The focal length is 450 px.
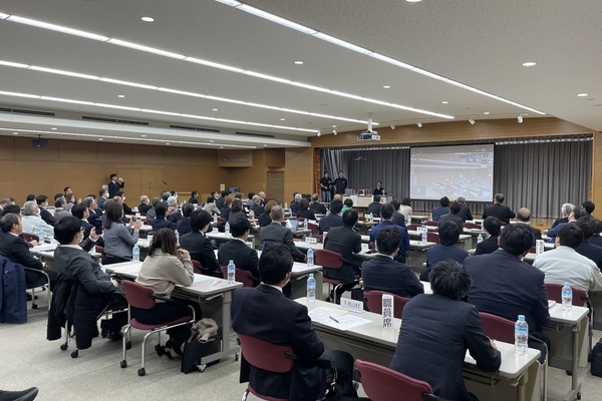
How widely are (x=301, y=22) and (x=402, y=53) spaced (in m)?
1.77

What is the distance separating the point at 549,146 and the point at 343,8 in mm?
14316

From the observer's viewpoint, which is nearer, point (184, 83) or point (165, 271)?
point (165, 271)

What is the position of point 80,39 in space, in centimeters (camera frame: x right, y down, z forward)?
(-294, -215, 598)

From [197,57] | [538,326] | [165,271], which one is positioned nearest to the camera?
[538,326]

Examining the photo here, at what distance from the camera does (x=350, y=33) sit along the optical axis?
502cm

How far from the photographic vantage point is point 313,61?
7098mm

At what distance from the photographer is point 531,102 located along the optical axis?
363 inches

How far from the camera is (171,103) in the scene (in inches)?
443

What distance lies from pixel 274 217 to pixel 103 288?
2617 millimetres

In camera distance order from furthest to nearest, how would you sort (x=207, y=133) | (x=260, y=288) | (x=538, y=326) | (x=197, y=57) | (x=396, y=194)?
(x=396, y=194), (x=207, y=133), (x=197, y=57), (x=538, y=326), (x=260, y=288)

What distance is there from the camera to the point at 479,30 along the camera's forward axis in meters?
4.85

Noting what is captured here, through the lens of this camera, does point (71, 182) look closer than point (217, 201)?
No

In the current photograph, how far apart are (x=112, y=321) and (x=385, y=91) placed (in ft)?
23.1

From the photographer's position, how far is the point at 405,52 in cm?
577

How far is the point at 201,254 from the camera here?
17.7 ft

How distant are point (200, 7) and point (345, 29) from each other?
158 centimetres

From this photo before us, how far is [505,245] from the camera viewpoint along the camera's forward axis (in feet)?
10.7

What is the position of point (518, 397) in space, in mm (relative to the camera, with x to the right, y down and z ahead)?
(1287, 1168, 2658)

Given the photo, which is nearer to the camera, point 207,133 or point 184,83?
point 184,83

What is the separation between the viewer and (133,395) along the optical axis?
3.71m

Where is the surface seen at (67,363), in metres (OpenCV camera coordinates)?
(-2.27, 1.59, 4.37)

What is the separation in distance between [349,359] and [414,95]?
8.12 m
